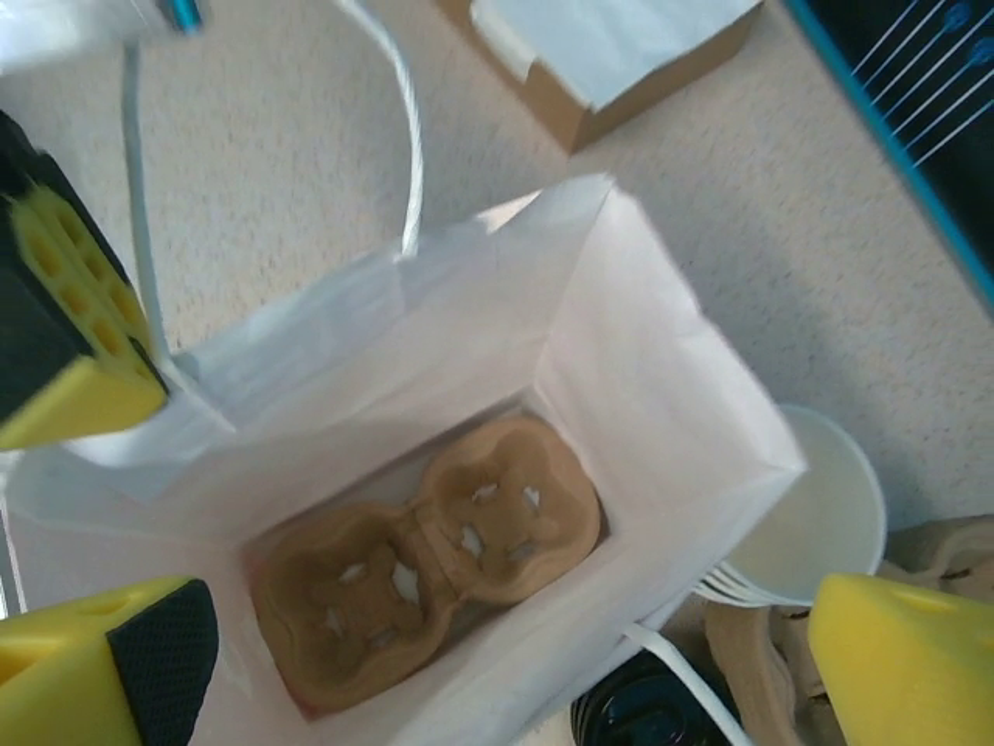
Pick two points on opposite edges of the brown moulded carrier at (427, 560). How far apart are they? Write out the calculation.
True size ≈ 21.0 cm
Endpoints: (267, 646), (587, 476)
Size in the image = sqrt((587 - 267)^2 + (646 - 476)^2) = 362 px
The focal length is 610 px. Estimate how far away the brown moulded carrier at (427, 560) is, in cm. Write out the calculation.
Distance = focal length * true size / size in the image = 610 * 21.0 / 362 = 35.4 cm
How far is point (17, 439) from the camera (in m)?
0.14
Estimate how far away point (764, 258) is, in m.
0.50
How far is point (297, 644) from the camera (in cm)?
33.6
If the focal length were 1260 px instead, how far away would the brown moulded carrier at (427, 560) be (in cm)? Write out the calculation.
Distance = focal length * true size / size in the image = 1260 * 21.0 / 362 = 73.1 cm
